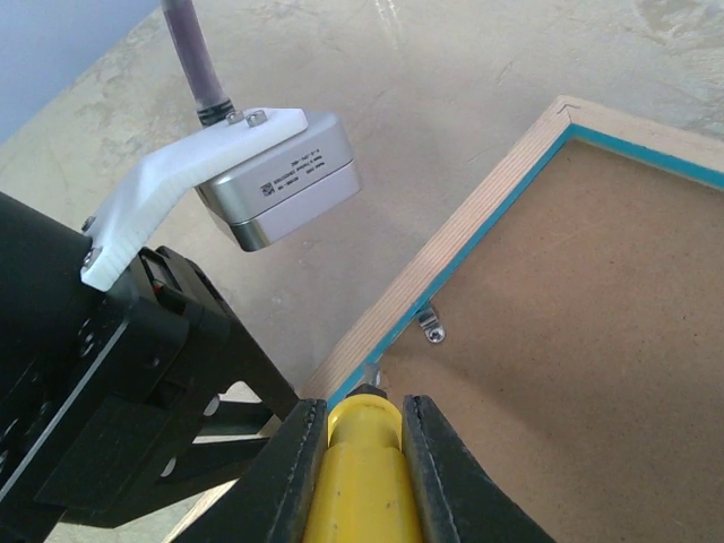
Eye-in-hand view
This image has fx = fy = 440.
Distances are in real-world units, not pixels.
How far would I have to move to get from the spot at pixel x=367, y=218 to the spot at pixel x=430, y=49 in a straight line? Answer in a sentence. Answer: The Euclidean distance from the spot at pixel x=367, y=218 to the spot at pixel x=430, y=49 measures 134 mm.
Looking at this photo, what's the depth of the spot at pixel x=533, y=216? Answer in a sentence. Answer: The spot at pixel x=533, y=216 has a depth from the camera of 194 mm.
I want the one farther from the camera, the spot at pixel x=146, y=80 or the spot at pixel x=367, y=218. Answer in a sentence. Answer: Given the spot at pixel x=146, y=80 and the spot at pixel x=367, y=218, the farther one from the lens is the spot at pixel x=146, y=80.
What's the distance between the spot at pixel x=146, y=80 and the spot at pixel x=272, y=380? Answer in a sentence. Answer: The spot at pixel x=272, y=380 lies at a distance from the spot at pixel x=146, y=80 of about 385 mm.
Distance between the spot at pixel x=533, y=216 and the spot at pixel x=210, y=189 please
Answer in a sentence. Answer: The spot at pixel x=210, y=189 lies at a distance from the spot at pixel x=533, y=216 of about 139 mm.
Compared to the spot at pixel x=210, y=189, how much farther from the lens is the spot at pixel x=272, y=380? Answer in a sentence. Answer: With the spot at pixel x=210, y=189 set to zero depth, the spot at pixel x=272, y=380 sits at 24 mm.
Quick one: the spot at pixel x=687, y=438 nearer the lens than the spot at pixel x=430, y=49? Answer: yes
